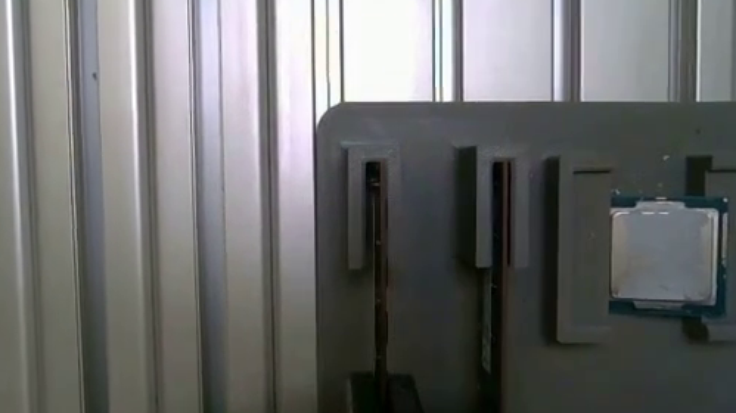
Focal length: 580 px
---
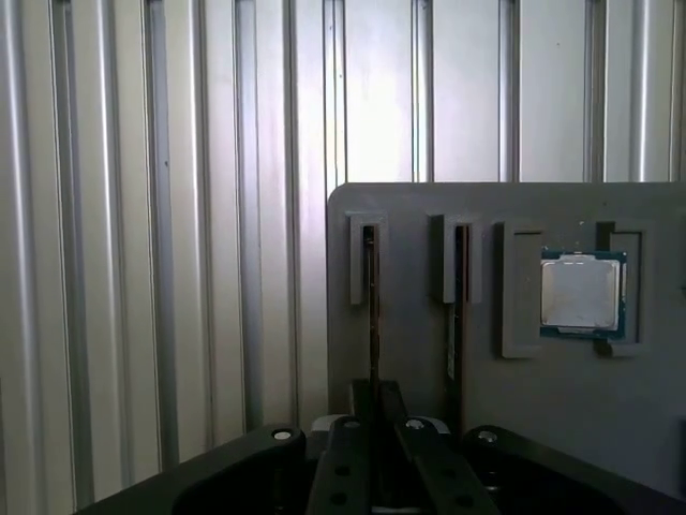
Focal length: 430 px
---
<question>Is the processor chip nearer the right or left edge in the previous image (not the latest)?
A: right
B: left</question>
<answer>A</answer>
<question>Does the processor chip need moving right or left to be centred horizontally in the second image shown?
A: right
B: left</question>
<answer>B</answer>
